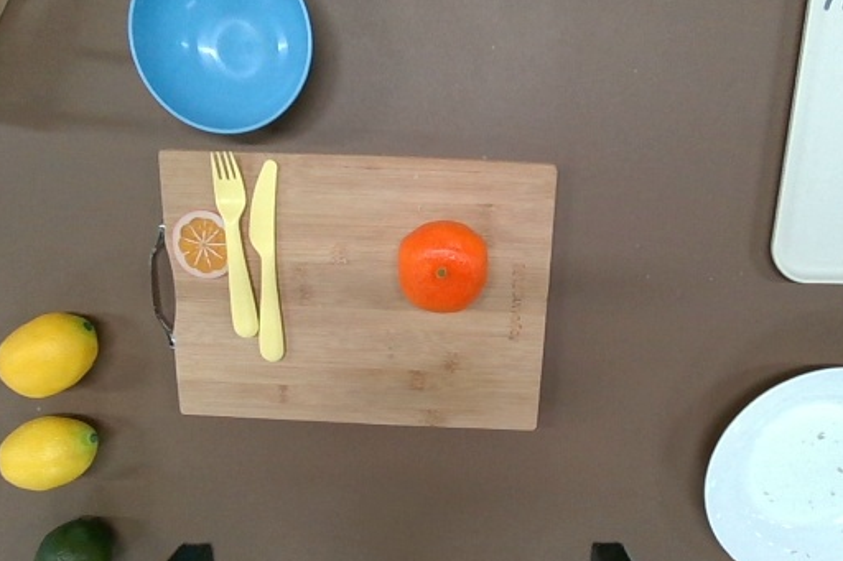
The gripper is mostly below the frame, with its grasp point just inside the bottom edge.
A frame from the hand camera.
How far is the orange seen at x=442, y=255 displaced sideways from the gripper fingers? (Unit: centimeters)
Lining my fingers up with the orange seen at x=442, y=255 takes a sideways move of 0.8 centimeters to the right.
Report the distance the orange seen at x=442, y=255 lies ahead of the fingertips along the gripper's heading. (Unit: centimeters)
Projected onto the approach axis, the distance from the fingertips to the orange seen at x=442, y=255 comes to 32.7 centimeters.
What's the horizontal offset of the cutting board seen at x=371, y=359 from the tool tip in this view? (Unit: centimeters)
The left/right displacement of the cutting board seen at x=371, y=359 relative to the tool tip is 5.6 centimeters to the left.
The cutting board seen at x=371, y=359 — how far ahead of the fingertips along the approach axis? (Unit: centimeters)
In the gripper's forward direction, the gap from the tips to the cutting board seen at x=371, y=359 measures 40.3 centimeters.
